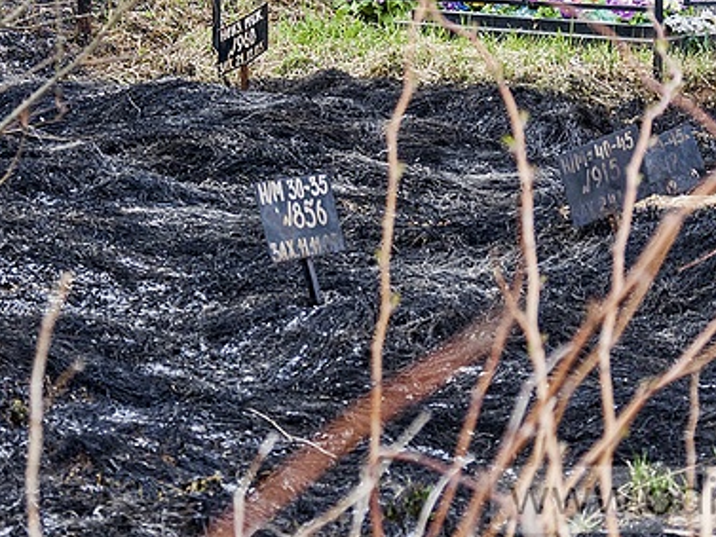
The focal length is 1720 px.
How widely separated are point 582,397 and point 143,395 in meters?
1.20

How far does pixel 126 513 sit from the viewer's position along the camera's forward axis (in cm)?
389

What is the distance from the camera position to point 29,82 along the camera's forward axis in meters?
8.01

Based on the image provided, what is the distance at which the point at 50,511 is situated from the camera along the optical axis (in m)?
3.90

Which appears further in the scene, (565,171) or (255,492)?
(565,171)

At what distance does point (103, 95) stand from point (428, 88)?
1598 mm

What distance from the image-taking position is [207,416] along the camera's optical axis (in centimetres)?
460

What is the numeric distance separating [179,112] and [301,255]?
283 cm

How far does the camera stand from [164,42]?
32.3 ft

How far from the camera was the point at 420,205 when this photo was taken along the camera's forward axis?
6.75 metres

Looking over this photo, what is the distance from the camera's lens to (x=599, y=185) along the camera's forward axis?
6.11 meters

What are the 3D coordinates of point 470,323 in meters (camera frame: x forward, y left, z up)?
(5.34, -0.34, -0.17)

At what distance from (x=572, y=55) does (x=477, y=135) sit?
4.51 feet

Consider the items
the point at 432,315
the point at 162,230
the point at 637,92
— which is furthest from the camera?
the point at 637,92

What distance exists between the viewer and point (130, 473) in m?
4.12

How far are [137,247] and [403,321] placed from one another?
4.23 ft

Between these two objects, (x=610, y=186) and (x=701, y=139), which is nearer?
(x=610, y=186)

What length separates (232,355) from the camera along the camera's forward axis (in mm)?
5240

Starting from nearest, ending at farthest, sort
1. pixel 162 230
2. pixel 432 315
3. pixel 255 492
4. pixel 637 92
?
pixel 255 492 → pixel 432 315 → pixel 162 230 → pixel 637 92

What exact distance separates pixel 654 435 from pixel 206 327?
153 cm

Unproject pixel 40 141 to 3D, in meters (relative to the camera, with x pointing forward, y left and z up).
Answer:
(7.32, 1.36, 0.54)

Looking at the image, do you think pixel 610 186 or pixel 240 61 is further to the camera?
pixel 240 61

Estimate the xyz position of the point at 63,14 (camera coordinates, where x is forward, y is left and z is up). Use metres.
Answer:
(8.93, 1.54, 1.33)
